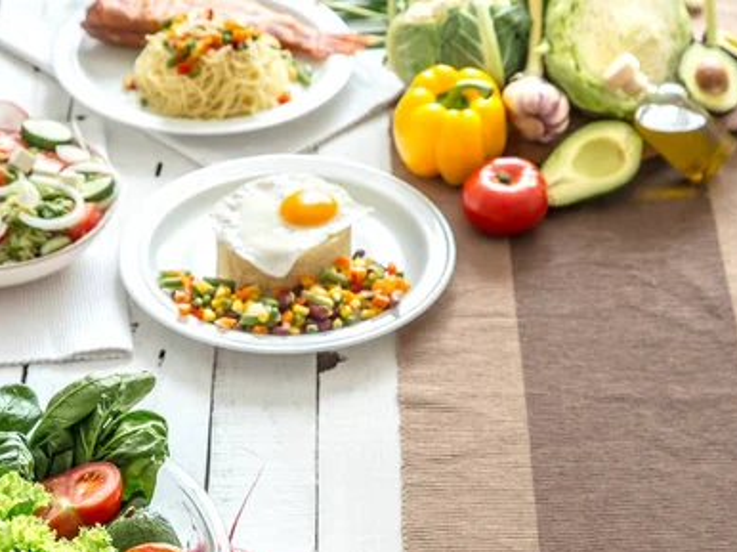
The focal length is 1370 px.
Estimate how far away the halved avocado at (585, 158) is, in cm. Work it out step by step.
Edge pixels: (542, 176), (643, 143)
Actual size: about 22.5 cm
Size in the image = sqrt((643 - 542)^2 + (176 - 143)^2) = 106 px
Depth = focal length * actual size / size in the image = 1370 * 22.5 / 106 = 290.8 cm
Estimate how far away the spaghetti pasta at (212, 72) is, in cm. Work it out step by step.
Edge pixels: (127, 81), (297, 81)
Actual size: about 37.0 cm
Size in the image = 297 - 127 = 170 px
Depth = focal length * actual size / size in the image = 1370 * 37.0 / 170 = 298.2 cm
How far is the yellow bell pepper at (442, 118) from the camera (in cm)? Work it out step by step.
Edge pixels: (449, 65), (450, 185)
Actual size: about 25.3 cm
Size in the image = sqrt((450 - 449)^2 + (185 - 65)^2) = 120 px
Depth = focal length * actual size / size in the image = 1370 * 25.3 / 120 = 288.8 cm
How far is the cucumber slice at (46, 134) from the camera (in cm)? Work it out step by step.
Edge pixels: (21, 130), (73, 137)
Actual size: about 10.5 cm
Size in the image = sqrt((73 - 21)^2 + (137 - 130)^2) = 52 px
Depth = focal length * actual size / size in the image = 1370 * 10.5 / 52 = 276.6 cm
